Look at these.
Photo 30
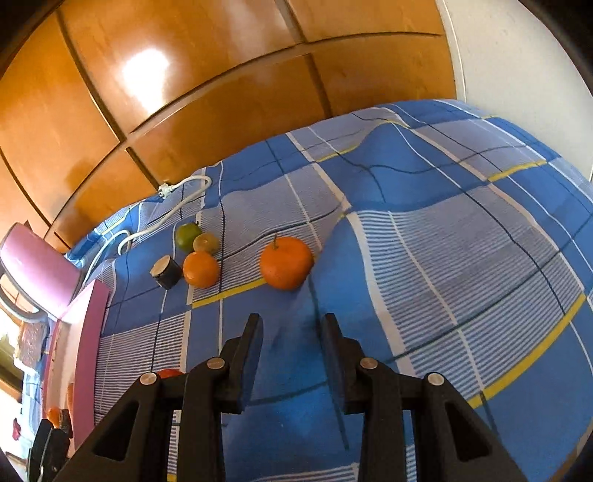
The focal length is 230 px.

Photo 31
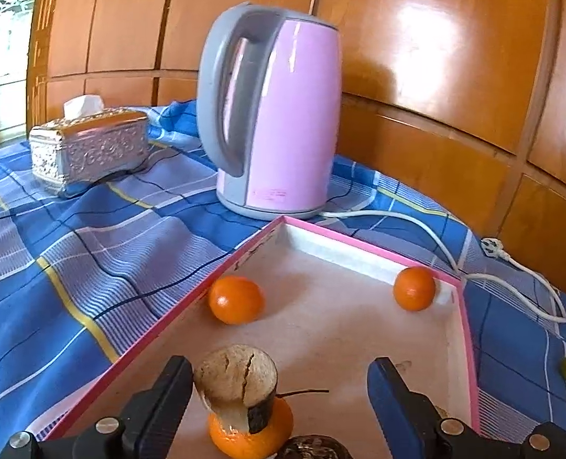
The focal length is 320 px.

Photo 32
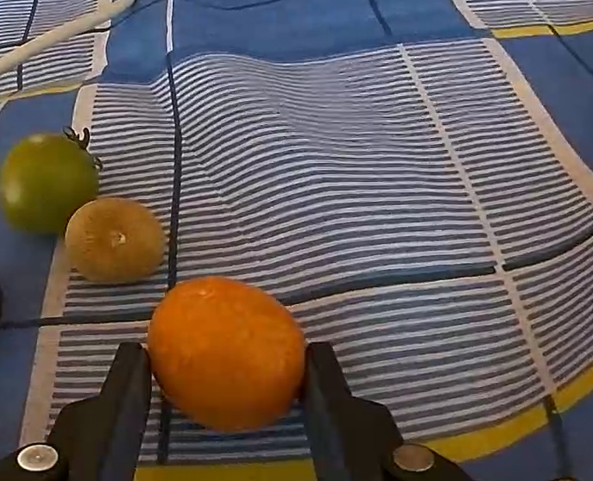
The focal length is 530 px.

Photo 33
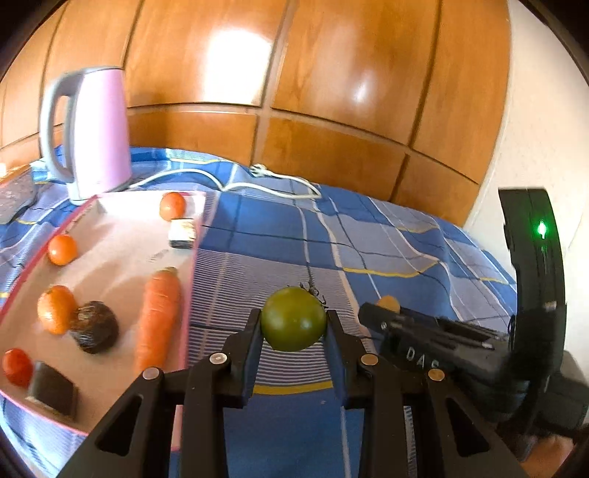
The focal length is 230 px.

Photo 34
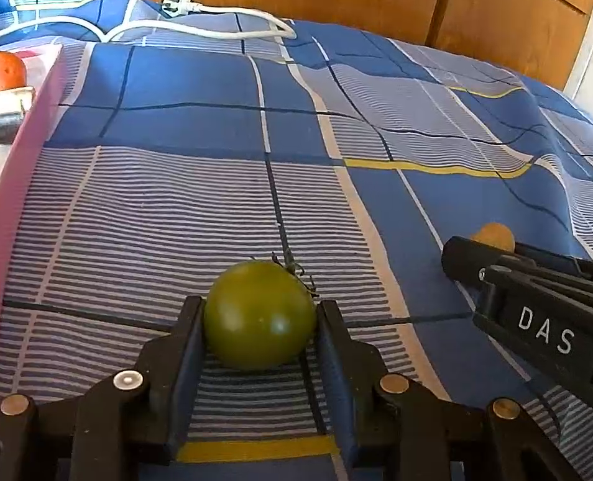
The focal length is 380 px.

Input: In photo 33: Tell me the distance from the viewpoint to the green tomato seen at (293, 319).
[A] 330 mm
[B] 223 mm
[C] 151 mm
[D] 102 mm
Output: [D] 102 mm
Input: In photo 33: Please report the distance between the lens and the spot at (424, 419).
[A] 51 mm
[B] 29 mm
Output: [A] 51 mm
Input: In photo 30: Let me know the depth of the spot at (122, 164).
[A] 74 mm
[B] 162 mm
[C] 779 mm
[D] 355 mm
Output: [D] 355 mm
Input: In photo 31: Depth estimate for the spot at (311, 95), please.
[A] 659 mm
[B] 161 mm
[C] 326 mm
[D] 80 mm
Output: [C] 326 mm
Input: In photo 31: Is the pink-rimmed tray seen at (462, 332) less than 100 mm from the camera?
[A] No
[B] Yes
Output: [A] No
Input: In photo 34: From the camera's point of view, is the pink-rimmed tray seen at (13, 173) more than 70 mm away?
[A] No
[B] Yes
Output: [B] Yes
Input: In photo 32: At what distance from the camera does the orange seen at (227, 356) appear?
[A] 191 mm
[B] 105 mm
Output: [B] 105 mm
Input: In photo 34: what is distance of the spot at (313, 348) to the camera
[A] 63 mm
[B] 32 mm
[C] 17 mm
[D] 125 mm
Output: [D] 125 mm
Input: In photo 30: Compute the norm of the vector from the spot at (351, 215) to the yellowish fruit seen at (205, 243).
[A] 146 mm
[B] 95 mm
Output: [A] 146 mm
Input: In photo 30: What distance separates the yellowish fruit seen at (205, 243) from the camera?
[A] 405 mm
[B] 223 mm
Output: [B] 223 mm
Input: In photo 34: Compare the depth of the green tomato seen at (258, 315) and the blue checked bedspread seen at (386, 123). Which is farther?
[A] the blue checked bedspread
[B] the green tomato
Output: [A] the blue checked bedspread
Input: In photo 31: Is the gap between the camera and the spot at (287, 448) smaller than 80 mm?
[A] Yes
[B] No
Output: [B] No
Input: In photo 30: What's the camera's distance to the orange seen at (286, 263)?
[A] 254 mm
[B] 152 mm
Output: [B] 152 mm
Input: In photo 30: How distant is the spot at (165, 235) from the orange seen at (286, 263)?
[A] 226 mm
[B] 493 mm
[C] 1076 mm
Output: [A] 226 mm
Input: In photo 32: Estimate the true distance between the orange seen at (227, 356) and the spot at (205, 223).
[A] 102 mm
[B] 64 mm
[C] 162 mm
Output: [B] 64 mm
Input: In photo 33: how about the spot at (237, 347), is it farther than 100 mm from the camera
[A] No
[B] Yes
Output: [A] No
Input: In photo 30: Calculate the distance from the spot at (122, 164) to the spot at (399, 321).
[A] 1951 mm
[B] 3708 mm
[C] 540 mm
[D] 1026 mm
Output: [C] 540 mm
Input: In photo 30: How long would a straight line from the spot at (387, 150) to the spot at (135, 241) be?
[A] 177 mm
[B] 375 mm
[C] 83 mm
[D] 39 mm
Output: [B] 375 mm
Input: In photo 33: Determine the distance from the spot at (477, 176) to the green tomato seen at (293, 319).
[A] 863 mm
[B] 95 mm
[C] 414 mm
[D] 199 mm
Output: [A] 863 mm
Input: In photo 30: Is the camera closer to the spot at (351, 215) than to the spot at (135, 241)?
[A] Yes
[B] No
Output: [A] Yes
